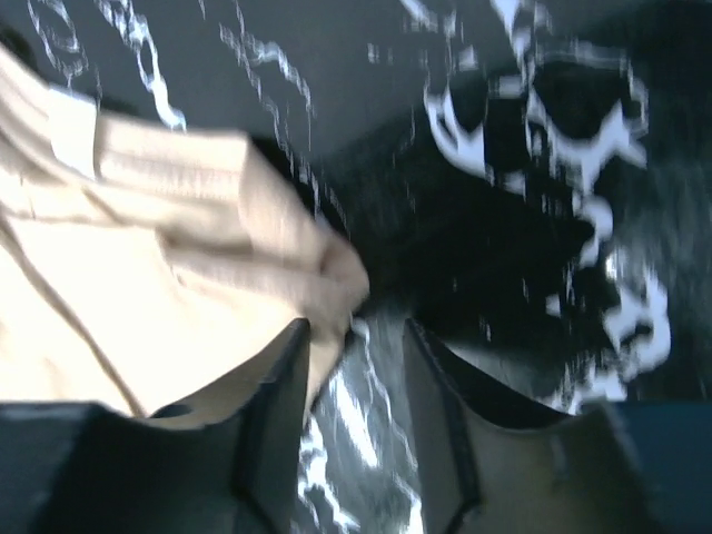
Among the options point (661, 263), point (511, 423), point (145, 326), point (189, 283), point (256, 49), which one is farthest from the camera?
point (145, 326)

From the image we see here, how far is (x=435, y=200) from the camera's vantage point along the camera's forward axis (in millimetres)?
136

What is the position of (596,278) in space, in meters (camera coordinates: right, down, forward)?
(0.067, 0.002, 0.123)

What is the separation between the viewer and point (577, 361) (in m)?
0.133

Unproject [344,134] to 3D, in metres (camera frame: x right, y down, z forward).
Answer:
(-0.005, -0.045, 0.142)

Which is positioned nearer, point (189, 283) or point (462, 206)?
point (462, 206)

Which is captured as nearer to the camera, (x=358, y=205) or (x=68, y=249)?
(x=358, y=205)

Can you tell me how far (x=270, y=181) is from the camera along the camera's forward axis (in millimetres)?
155

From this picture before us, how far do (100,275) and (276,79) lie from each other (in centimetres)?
12.8

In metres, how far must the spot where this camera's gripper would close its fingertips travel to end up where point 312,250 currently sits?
0.031

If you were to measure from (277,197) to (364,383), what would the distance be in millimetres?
78

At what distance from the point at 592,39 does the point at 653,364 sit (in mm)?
90

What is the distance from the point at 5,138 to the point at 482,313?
230 mm

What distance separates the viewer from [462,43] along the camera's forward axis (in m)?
0.119

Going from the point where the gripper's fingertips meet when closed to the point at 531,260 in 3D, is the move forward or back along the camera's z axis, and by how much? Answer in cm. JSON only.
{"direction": "back", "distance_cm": 2.0}

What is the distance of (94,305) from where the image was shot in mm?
213

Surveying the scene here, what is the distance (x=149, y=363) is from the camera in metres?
0.210

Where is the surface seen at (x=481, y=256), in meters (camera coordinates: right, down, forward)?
(0.037, -0.005, 0.135)

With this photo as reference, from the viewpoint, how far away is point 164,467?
4.6 centimetres

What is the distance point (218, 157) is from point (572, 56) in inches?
4.70

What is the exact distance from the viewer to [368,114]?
0.136 metres

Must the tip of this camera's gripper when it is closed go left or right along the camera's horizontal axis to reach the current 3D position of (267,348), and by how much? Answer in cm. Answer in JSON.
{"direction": "left", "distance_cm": 2.3}

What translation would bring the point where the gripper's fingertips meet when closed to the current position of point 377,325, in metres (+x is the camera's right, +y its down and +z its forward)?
(0.008, 0.000, 0.010)

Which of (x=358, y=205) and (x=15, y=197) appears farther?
(x=15, y=197)

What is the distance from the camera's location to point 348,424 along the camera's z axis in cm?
18.0

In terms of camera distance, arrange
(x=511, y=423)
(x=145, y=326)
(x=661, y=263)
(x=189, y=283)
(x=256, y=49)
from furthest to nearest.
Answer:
(x=145, y=326), (x=189, y=283), (x=256, y=49), (x=661, y=263), (x=511, y=423)

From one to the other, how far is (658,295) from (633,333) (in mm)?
13
